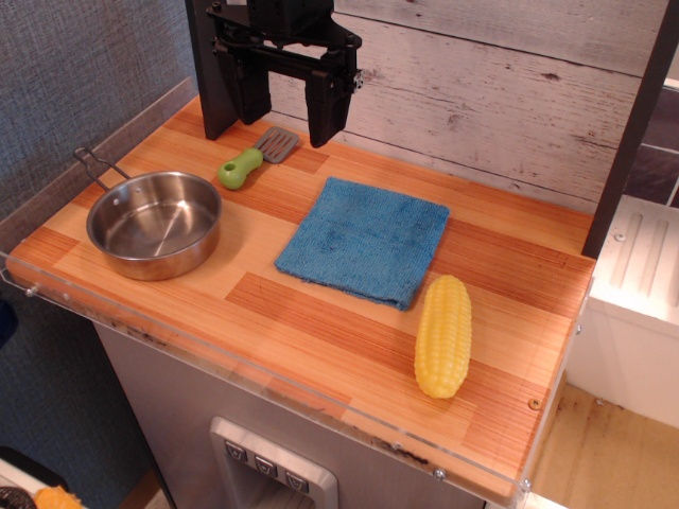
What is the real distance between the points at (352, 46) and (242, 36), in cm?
8.1
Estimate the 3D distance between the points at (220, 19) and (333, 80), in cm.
8.0
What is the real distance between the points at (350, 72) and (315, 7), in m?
0.044
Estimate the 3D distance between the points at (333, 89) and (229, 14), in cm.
8.0
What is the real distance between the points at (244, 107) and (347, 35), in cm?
8.8
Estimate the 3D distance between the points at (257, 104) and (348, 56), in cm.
8.8
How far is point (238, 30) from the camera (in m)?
0.383
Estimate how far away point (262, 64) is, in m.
0.378
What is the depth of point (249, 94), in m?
0.400
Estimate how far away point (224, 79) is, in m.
0.389
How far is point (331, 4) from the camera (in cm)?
37.1
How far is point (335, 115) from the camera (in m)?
0.384
